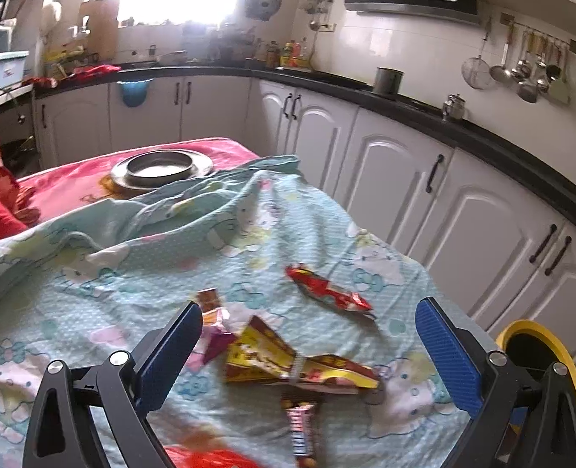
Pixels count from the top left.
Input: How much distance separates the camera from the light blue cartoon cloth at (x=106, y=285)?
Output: Approximately 0.221 metres.
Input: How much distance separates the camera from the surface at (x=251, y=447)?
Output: Approximately 0.140 metres.
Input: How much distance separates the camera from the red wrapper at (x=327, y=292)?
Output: Approximately 0.269 metres.
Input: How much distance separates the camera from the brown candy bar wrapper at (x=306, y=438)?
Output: Approximately 0.143 metres.
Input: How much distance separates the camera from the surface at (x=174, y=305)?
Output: Approximately 0.231 metres.
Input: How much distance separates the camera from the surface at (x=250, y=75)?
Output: Approximately 1.332 metres.
